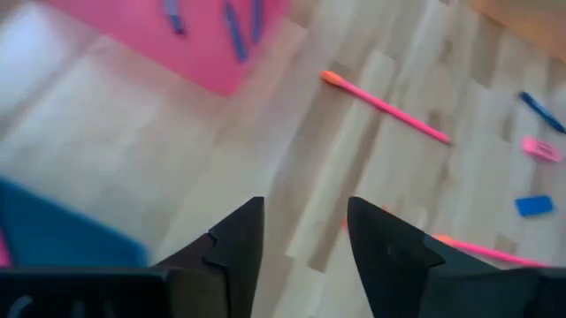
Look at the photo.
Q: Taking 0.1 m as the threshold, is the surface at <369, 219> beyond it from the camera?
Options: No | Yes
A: No
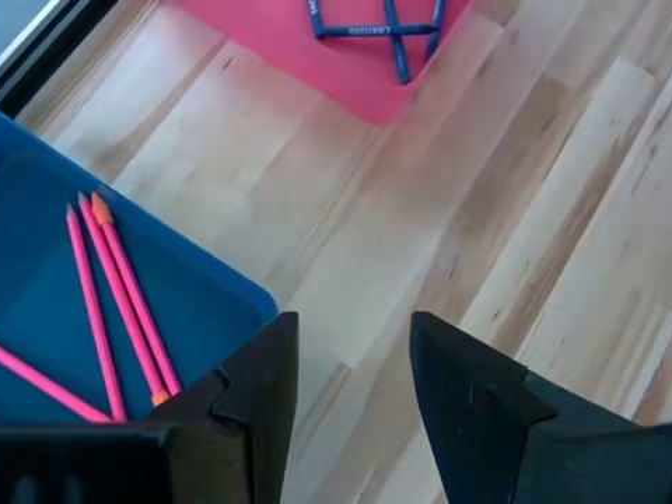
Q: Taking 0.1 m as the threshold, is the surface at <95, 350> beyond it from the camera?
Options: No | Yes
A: Yes
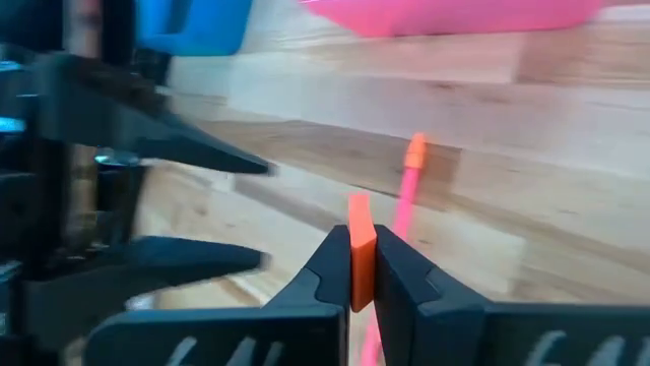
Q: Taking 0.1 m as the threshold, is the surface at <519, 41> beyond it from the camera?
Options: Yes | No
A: Yes
